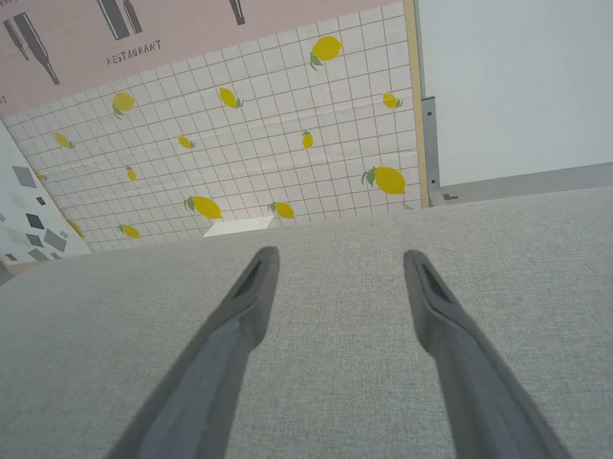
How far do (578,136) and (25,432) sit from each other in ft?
4.15

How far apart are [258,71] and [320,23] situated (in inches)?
7.45

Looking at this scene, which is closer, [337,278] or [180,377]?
[180,377]

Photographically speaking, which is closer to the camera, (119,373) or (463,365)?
(463,365)

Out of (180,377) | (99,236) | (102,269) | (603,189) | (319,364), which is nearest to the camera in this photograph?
(180,377)

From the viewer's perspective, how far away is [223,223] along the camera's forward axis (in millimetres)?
1054

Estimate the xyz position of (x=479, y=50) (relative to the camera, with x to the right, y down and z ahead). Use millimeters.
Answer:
(466, -486, 810)

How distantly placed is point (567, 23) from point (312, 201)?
2.673 feet

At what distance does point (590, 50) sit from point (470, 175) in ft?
1.44

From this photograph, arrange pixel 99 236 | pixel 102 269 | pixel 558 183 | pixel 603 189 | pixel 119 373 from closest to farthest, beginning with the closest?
pixel 119 373, pixel 603 189, pixel 102 269, pixel 558 183, pixel 99 236

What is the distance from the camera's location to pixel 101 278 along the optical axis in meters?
0.43

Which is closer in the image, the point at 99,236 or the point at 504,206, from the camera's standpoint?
the point at 504,206

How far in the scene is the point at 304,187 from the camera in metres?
0.93

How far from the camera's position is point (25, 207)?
47.44 inches

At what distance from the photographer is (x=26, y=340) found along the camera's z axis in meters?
0.34

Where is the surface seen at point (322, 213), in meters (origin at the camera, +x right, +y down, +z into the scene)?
(0.049, -0.047, 0.947)

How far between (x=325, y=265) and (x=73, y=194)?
1156mm

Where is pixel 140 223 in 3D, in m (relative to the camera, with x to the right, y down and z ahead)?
(-0.571, -0.021, 1.133)

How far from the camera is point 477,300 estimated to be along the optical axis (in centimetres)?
22.7

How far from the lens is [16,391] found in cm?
27.8

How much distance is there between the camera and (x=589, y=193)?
1.074ft

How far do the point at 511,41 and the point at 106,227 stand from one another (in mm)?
1407

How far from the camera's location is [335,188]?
91.2 centimetres
